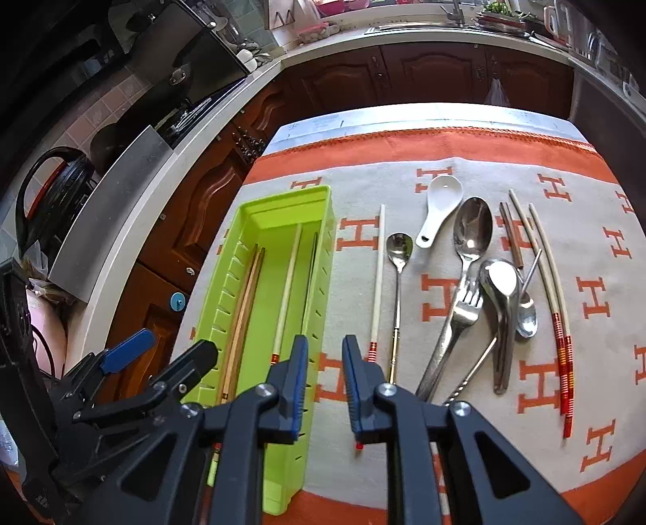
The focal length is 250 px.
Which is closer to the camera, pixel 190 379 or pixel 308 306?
pixel 190 379

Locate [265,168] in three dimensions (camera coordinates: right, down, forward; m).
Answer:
(-0.101, -0.189, 0.389)

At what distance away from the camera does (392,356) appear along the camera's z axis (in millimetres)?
184

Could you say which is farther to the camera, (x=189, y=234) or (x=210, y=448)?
(x=189, y=234)

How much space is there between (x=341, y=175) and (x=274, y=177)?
0.382 feet

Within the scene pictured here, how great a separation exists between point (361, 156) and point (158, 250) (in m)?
0.375

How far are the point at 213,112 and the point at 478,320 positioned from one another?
25.85 inches

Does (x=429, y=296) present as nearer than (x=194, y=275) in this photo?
Yes

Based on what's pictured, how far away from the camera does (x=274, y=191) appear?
0.344m

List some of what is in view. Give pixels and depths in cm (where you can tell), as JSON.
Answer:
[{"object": "large spoon", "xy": [470, 230], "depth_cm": 19.6}, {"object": "fork", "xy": [456, 323], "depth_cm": 16.7}, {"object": "small spoon", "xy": [399, 250], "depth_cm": 22.3}, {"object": "white chopstick", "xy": [378, 283], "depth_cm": 21.9}, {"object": "orange-and-white cloth", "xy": [598, 226]}, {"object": "white ceramic spoon", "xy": [440, 202], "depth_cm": 23.4}]

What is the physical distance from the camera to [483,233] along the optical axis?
19.1 centimetres

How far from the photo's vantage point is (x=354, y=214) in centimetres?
27.1

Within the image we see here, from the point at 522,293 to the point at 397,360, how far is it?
12.3 cm

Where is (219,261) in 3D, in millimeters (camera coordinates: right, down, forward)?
(-110, -18, 244)

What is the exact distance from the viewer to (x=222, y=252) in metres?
0.249

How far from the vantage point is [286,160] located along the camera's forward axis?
377 millimetres

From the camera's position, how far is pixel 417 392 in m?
0.166

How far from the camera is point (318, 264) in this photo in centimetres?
19.9
